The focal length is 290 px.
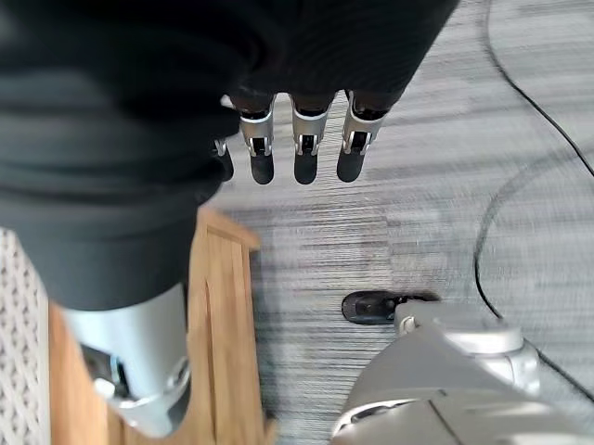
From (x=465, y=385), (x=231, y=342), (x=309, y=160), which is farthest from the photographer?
(x=231, y=342)

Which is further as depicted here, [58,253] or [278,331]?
[278,331]

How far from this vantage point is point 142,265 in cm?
6.9

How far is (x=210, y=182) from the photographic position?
73 mm

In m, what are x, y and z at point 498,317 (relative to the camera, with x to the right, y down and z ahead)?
(0.388, 0.147, 0.528)

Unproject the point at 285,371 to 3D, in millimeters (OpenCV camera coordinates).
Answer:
(6, 283, 612)

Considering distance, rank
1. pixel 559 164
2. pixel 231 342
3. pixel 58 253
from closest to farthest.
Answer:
pixel 58 253
pixel 231 342
pixel 559 164

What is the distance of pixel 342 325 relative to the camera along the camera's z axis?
594 mm

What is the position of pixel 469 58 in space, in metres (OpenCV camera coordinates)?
(0.383, -0.364, 0.603)

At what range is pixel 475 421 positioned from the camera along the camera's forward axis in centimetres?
11.9

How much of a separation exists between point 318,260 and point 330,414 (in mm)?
304

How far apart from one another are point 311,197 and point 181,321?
57.1 cm

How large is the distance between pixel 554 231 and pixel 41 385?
741 mm

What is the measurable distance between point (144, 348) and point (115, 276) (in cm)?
2.2

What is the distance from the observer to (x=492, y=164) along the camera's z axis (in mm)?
565

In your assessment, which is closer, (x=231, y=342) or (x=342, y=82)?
(x=342, y=82)

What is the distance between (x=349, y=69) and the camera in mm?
75

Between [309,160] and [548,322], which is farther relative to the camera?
[548,322]

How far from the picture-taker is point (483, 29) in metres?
0.605

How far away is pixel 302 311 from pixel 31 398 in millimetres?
468

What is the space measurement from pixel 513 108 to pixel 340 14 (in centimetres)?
70.0

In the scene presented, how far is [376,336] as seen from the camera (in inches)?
22.69

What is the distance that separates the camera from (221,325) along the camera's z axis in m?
0.407
